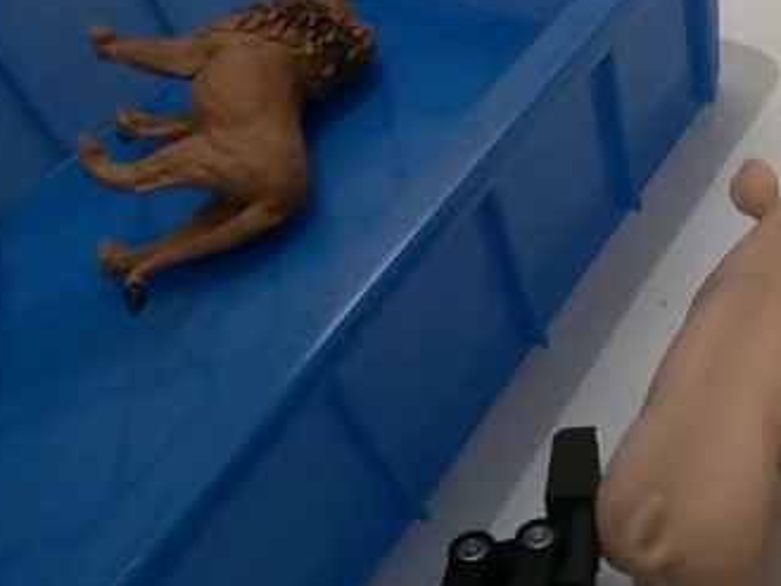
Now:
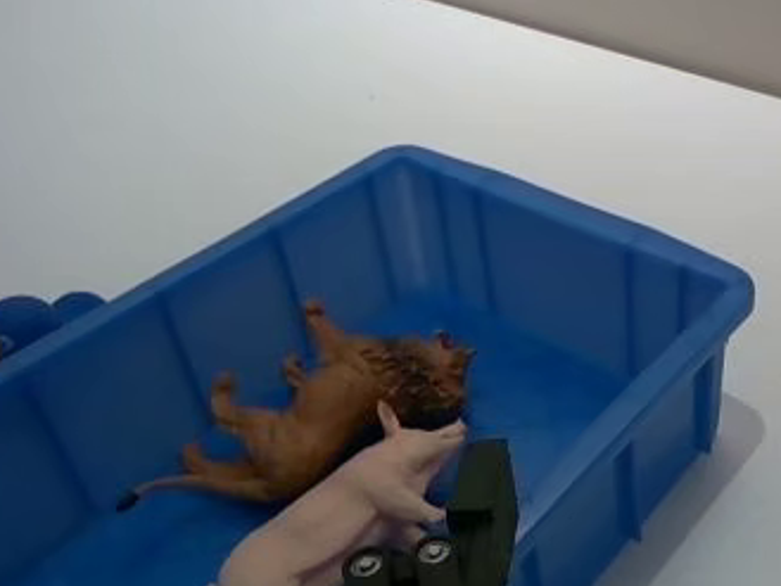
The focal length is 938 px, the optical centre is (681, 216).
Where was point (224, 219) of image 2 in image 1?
out of view
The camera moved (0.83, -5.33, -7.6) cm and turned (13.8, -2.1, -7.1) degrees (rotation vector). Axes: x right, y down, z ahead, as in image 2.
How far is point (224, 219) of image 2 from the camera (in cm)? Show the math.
In image 1: out of view, so can't triangulate
Estimated depth ~ 48.2 cm
